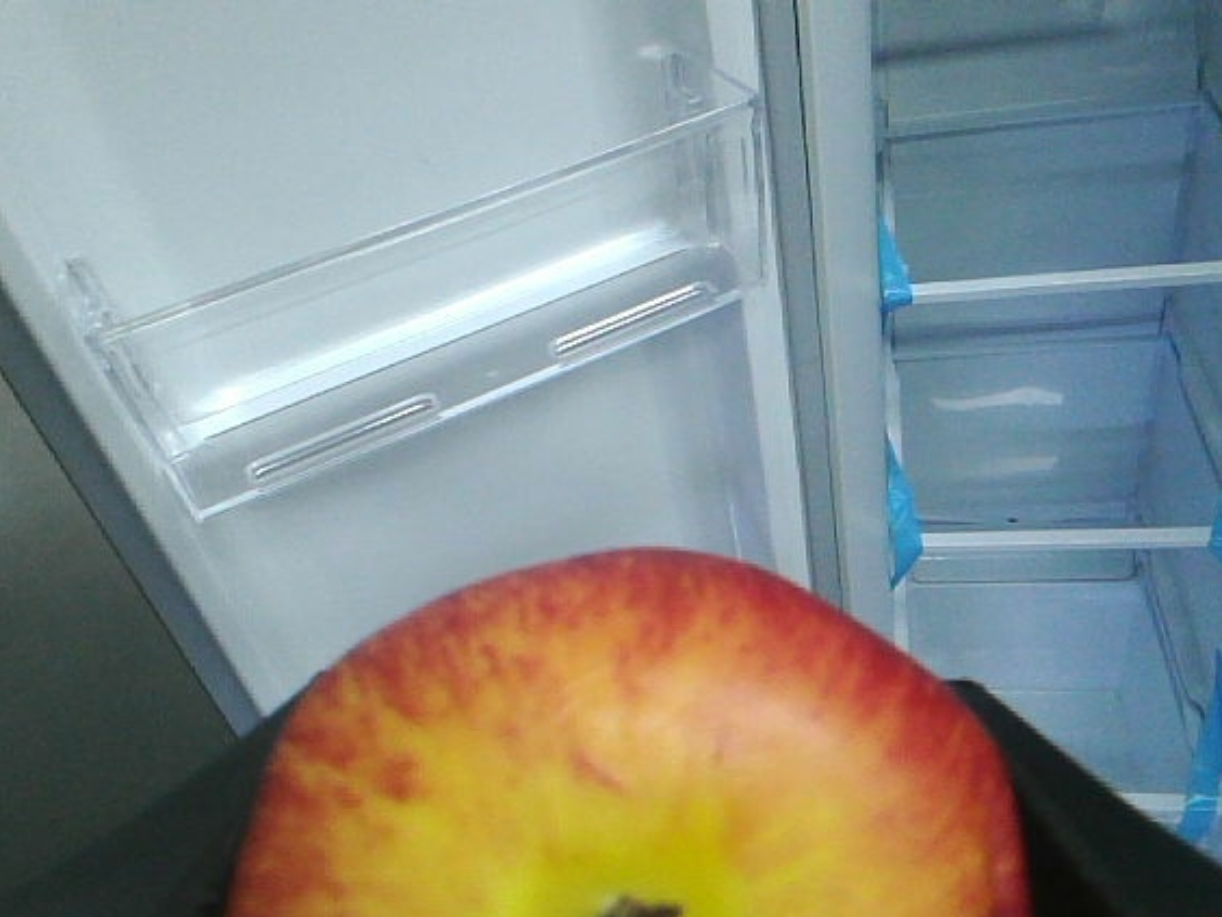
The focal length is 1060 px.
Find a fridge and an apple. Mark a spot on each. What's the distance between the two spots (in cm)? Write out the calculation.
Fridge: at (1045, 434), depth: about 121.4 cm
Apple: at (622, 759), depth: about 8.0 cm
Gap across the image: about 45.6 cm
Depth gap = 121.4 - 8.0 = 113.4 cm
Distance = sqrt(gap across the image^2 + depth gap^2) = sqrt(45.6^2 + 113.4^2) = 122.2 cm
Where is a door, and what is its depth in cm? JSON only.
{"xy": [397, 131], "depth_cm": 44.2}
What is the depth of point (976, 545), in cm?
90.8
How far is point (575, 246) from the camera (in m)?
0.50
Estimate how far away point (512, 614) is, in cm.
9.1
